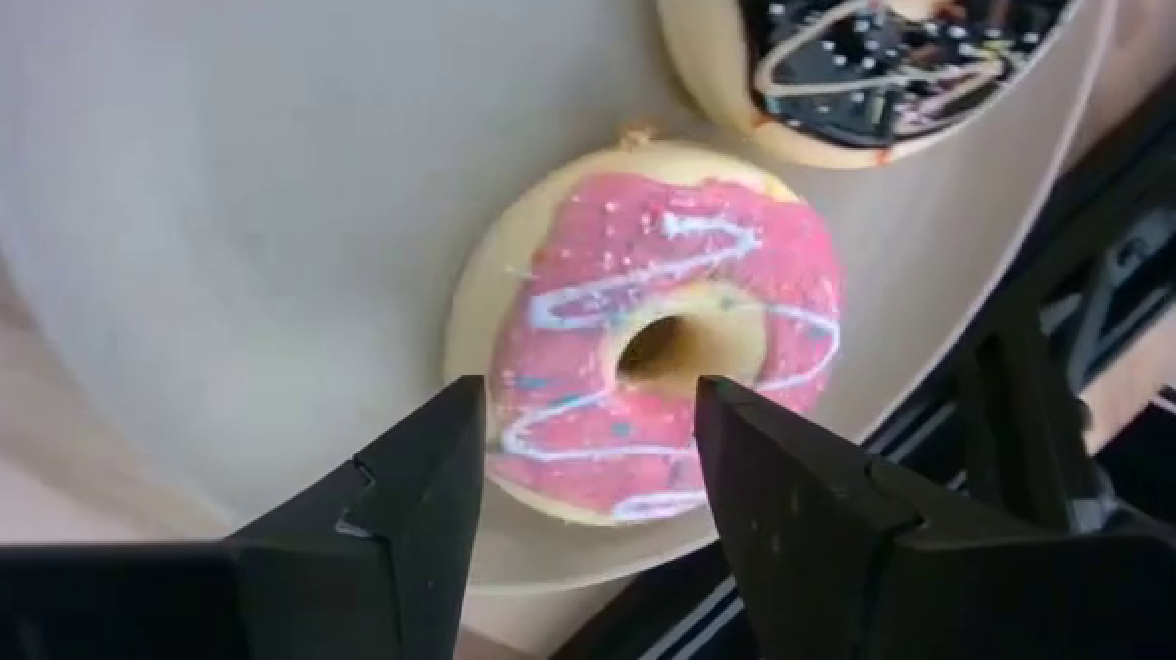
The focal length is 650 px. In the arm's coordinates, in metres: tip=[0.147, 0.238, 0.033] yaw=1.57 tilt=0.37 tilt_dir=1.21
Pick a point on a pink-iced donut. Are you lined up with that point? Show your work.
Pink-iced donut: at (667, 344)
Spot straight below the gripper: (580, 375)
Offset right in the picture ≈ 0.024 m
Offset up in the picture ≈ -0.005 m (measured in the arm's xy plane; from this camera angle, the point appears above the landing spot)
Picture right, in the arm's axes = (cos(yaw), sin(yaw)) = (cos(1.57), sin(1.57)) = (0.001, 1.000)
Picture up, in the arm's axes = (-sin(yaw), cos(yaw)) = (-1.000, 0.001)
Move = offset right × picture right + offset up × picture up = 0.024 × (0.001, 1.000) + (-0.005) × (-1.000, 0.001) = (0.005, 0.024) m
New position = tip + move = (0.147, 0.238) + (0.005, 0.024) = (0.152, 0.262) m
Distance to move = √(0.005² + 0.024²) = 0.025 m
Lined up (within 0.02 m)? 0.025 ≥ 0.02, so no
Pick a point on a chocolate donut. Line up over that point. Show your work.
Chocolate donut: at (904, 26)
Spot straight below the gripper: (580, 375)
Offset right in the picture ≈ 0.058 m
Offset up in the picture ≈ 0.058 m
Picture right, in the arm's axes = (cos(yaw), sin(yaw)) = (cos(1.57), sin(1.57)) = (0.001, 1.000)
Picture up, in the arm's axes = (-sin(yaw), cos(yaw)) = (-1.000, 0.001)
Move = offset right × picture right + offset up × picture up = 0.058 × (0.001, 1.000) + 0.058 × (-1.000, 0.001) = (-0.058, 0.058) m
New position = tip + move = (0.147, 0.238) + (-0.058, 0.058) = (0.089, 0.296) m
Distance to move = √((-0.058)² + 0.058²) = 0.082 m
Lined up before moving (within 0.02 m)? 0.082 ≥ 0.02, so no
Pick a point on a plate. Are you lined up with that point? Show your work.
Plate: at (212, 206)
Spot straight below the gripper: (580, 375)
Offset right in the picture ≈ -0.056 m
Offset up in the picture ≈ 0.034 m
Picture right, in the arm's axes = (cos(yaw), sin(yaw)) = (cos(1.57), sin(1.57)) = (0.001, 1.000)
Picture up, in the arm's axes = (-sin(yaw), cos(yaw)) = (-1.000, 0.001)
Move = offset right × picture right + offset up × picture up = -0.056 × (0.001, 1.000) + 0.034 × (-1.000, 0.001) = (-0.034, -0.056) m
New position = tip + move = (0.147, 0.238) + (-0.034, -0.056) = (0.113, 0.182) m
Distance to move = √((-0.034)² + (-0.056)²) = 0.066 m
Lined up (within 0.02 m)? 0.066 ≥ 0.02, so no
